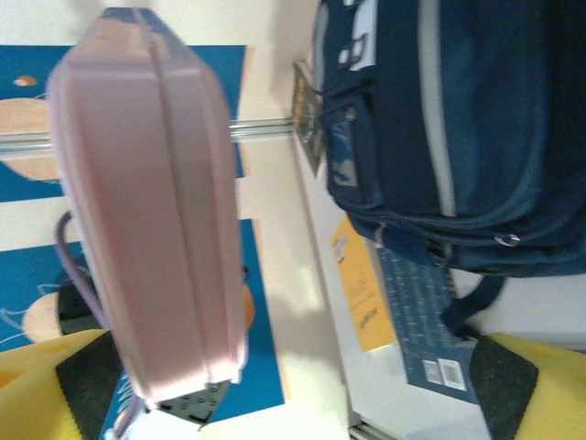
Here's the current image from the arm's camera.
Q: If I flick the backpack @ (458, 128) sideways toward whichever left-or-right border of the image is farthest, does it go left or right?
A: left
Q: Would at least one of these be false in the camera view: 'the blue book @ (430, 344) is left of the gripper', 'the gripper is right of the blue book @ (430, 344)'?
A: yes
